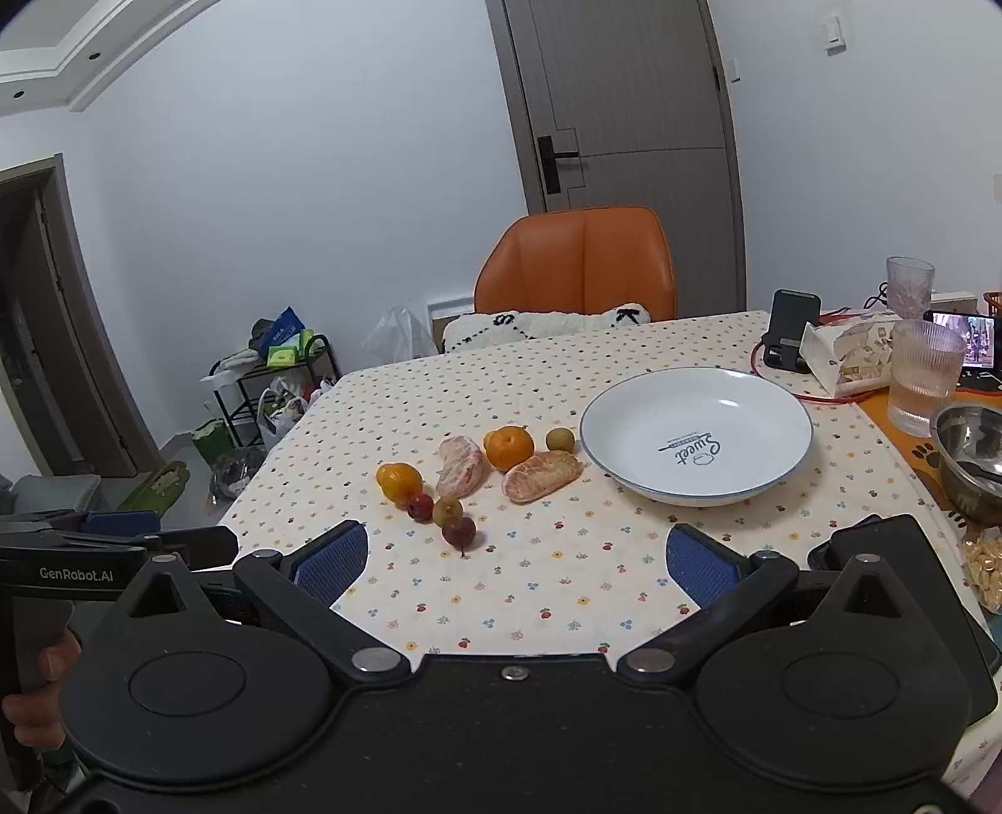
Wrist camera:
Would a 20 mm slot accommodate the small orange at pixel (x=509, y=444) widthwise? True or false?
=> false
Depth reading at the dark red fruit at pixel (x=419, y=504) (millimeters)?
=> ~388 mm
How far are the white plate at pixel (x=687, y=436) and the yellowish fruit at pixel (x=558, y=439) from each other (millimeters)?
=> ~122 mm
dist the small orange at pixel (x=509, y=444) to the dark red fruit at pixel (x=419, y=504) (millimeters)?
=> ~96 mm
